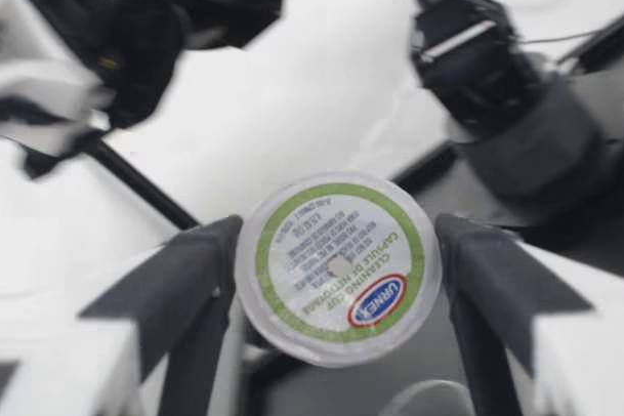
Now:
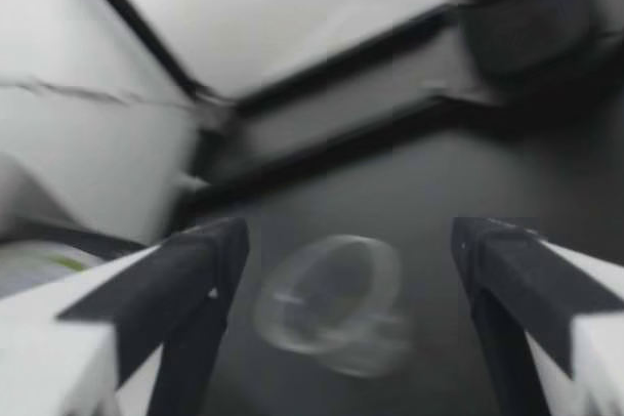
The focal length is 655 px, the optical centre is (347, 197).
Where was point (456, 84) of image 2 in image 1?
[479, 213]
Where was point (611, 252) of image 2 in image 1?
out of view
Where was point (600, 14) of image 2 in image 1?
[598, 126]
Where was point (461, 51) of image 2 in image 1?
[476, 181]
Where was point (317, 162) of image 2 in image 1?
hidden
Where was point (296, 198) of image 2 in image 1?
hidden
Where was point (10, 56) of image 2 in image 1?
[60, 264]
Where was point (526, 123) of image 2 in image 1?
[554, 238]
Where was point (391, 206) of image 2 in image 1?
[443, 342]
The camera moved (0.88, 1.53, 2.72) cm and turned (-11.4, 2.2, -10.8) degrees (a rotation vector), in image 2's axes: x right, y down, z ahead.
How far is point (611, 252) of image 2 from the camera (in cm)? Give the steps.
Match in image 1: out of view, so can't triangulate
Depth by eye ≈ 42.5 cm
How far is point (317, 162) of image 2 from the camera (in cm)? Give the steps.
Match in image 1: hidden, so can't triangulate
Depth by eye ≈ 66.1 cm
